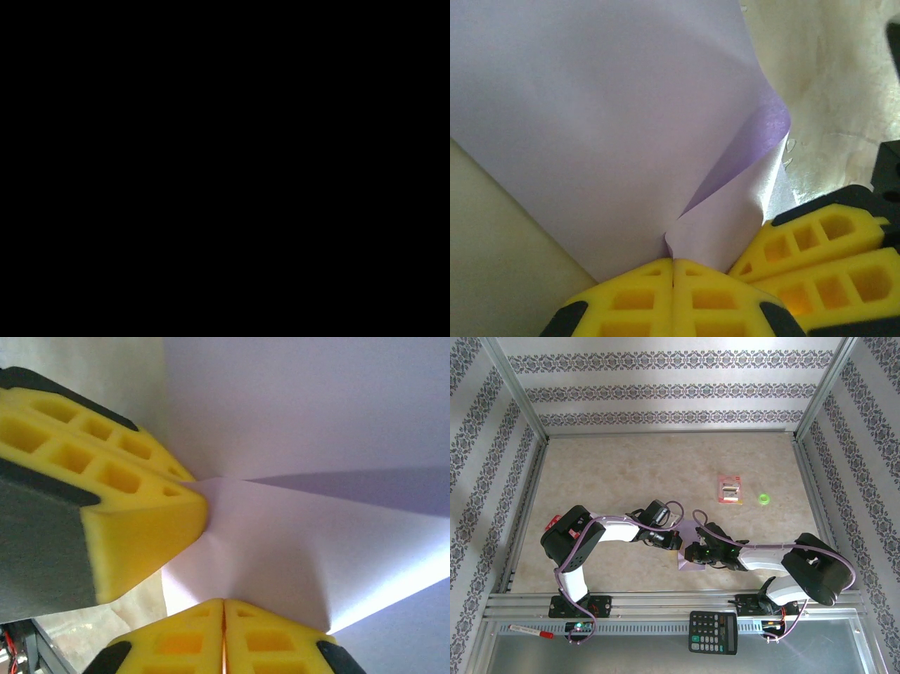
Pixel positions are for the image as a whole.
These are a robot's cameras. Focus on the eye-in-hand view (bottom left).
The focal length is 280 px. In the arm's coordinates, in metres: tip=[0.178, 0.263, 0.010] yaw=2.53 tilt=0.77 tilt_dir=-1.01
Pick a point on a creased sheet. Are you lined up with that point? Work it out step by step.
Creased sheet: pixel (303, 541)
Where the gripper would land if lowered straight down: (231, 609)
Error right in the picture ~ 0.025 m
Error up in the picture ~ 0.029 m
Picture right, in the arm's axes = (cos(yaw), sin(yaw)) = (cos(2.53), sin(2.53)) = (-0.819, 0.574)
Picture up, in the arm's axes = (-sin(yaw), cos(yaw)) = (-0.574, -0.819)
Move = error right * picture right + error up * picture up = 0.025 * (-0.819, 0.574) + 0.029 * (-0.574, -0.819) = (-0.037, -0.009) m
New position = tip + move = (0.178, 0.263) + (-0.037, -0.009) = (0.141, 0.254) m
Distance to move = sqrt((-0.037)**2 + (-0.009)**2) = 0.038 m
Lined up (within 0.02 m)? 0.038 >= 0.02, so no
